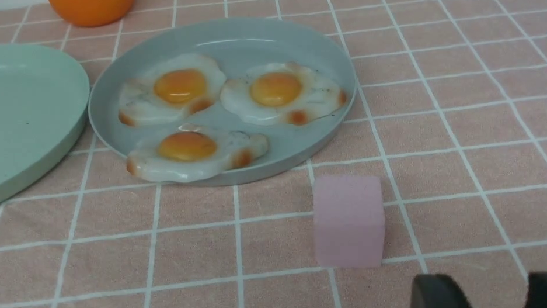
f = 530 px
[INFO] the pink cube width estimate: 3.3 centimeters.
[INFO] the pink cube real-world length: 4.7 centimeters.
